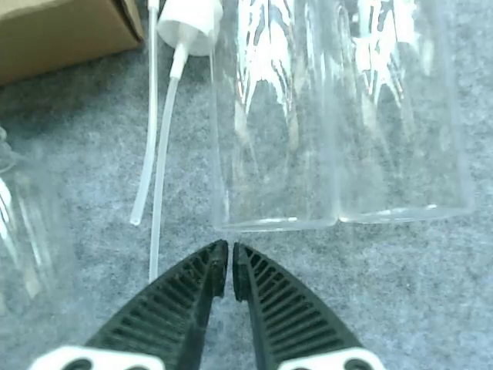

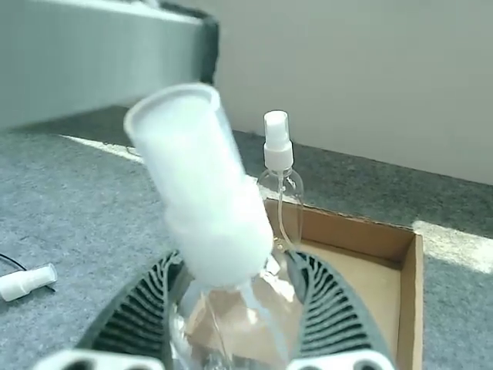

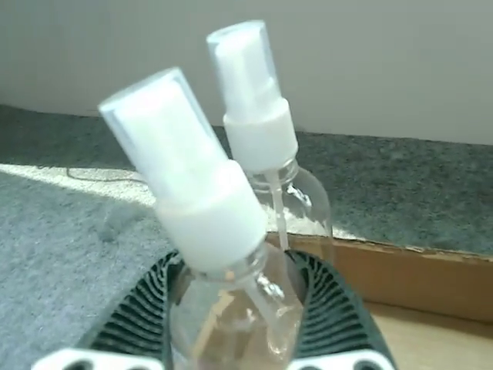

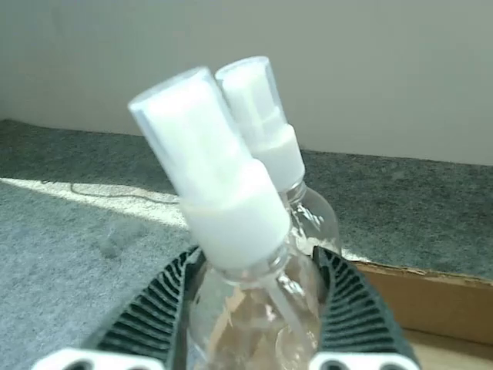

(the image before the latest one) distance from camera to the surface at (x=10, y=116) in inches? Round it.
Close to 20 in.
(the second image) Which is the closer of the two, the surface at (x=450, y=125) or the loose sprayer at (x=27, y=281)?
Should be the loose sprayer at (x=27, y=281).
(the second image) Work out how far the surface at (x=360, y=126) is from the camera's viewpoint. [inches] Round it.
18 in, roughly.
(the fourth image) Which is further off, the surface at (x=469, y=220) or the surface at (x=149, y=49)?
The surface at (x=149, y=49) is further.
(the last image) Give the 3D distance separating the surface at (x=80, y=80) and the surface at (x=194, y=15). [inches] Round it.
Somewhere around 8 in.
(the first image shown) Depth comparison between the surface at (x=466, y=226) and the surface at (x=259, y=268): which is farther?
That would be the surface at (x=466, y=226).
